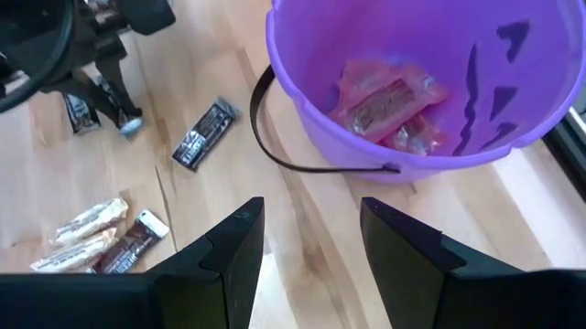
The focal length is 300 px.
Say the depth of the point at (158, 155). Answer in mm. approximately 313 millimeters
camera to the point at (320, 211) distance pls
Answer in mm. approximately 280 millimeters
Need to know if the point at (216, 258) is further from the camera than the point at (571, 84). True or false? false
